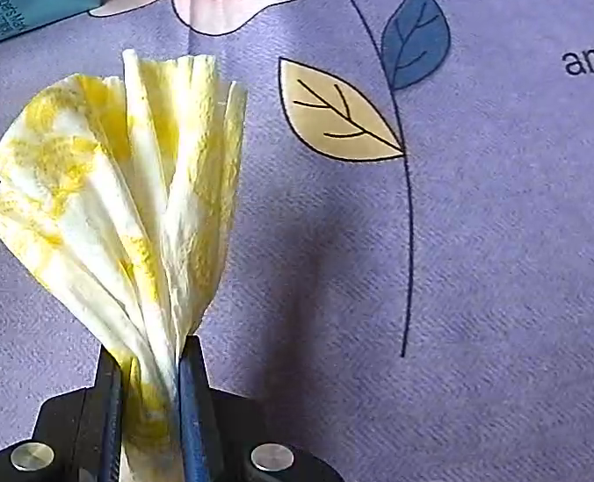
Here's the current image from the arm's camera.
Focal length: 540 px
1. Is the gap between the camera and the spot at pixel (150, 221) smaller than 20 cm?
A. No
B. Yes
B
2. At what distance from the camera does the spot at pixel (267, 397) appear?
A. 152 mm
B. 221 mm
A
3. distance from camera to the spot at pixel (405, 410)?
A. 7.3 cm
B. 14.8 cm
B
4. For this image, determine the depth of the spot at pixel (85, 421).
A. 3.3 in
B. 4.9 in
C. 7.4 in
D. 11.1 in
A
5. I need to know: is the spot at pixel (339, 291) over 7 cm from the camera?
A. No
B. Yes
B
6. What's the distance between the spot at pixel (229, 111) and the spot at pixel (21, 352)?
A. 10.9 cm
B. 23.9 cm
A
